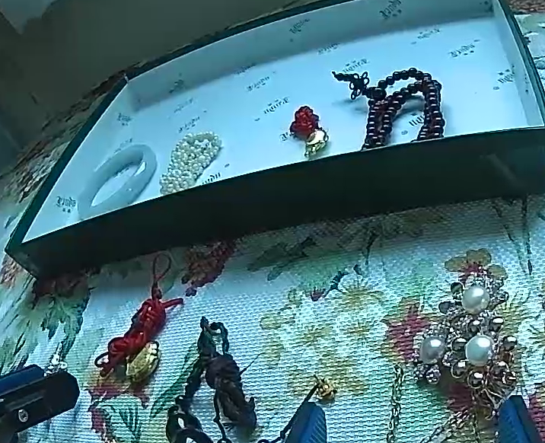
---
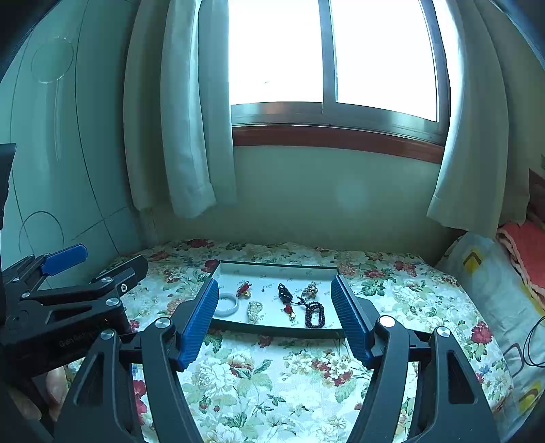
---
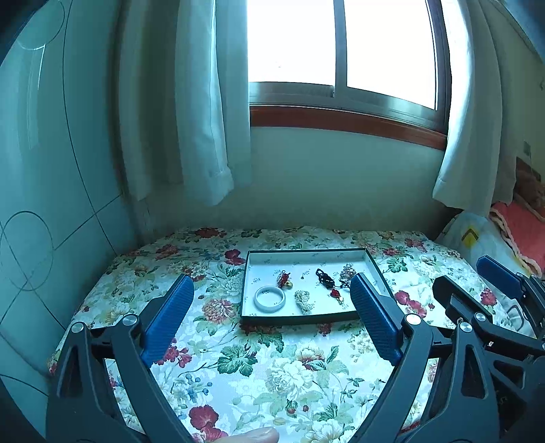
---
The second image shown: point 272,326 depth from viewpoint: 36.7 cm
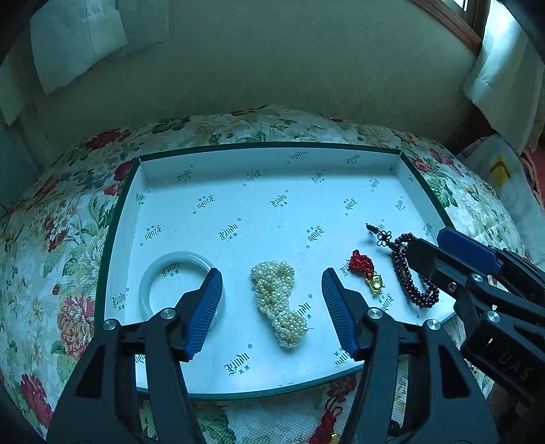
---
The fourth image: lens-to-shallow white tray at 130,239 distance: 15.9 cm
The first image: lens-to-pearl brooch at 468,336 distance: 12.8 cm
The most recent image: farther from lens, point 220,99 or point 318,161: Point 220,99
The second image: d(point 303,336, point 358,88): 84.9 cm
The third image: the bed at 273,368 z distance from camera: 29.8 cm
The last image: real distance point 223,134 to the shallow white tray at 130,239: 19.8 cm
